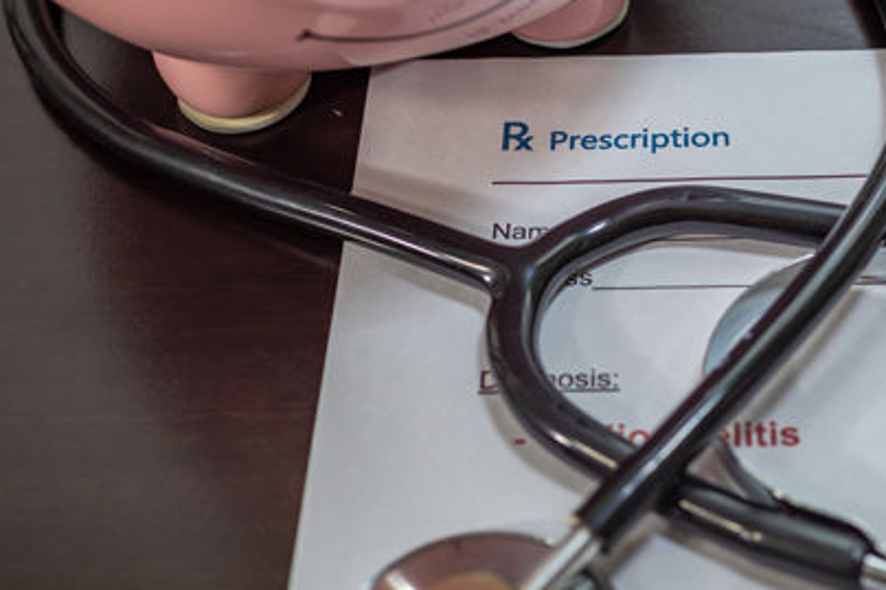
**Question:** Before I go further, how long is the pig leg near (231, 93)? Roughly is fine.
**Answer:** 3 centimeters

**Question:** How much distance separates the camera from the black stethoscope tubing? Roughly is fine.
**Answer:** 34 centimeters

**Question:** What's the camera's distance to the pig leg near (231, 93)? Roughly is fine.
**Answer:** 36 centimeters

